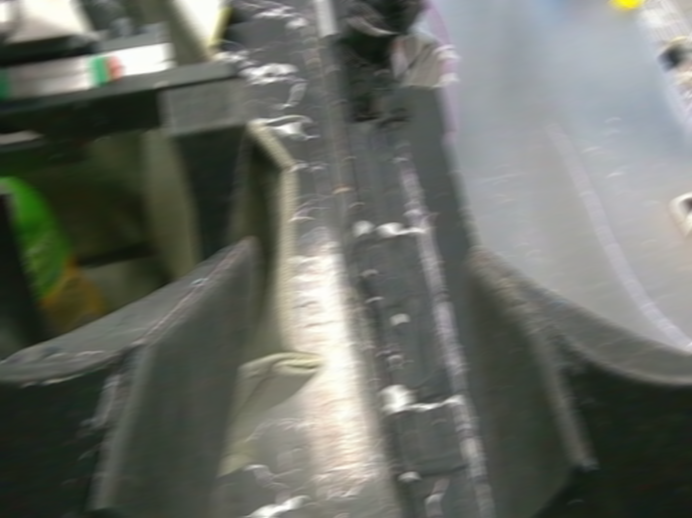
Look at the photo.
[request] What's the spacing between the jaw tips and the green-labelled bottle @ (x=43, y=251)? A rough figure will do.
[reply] Approx. 227 millimeters
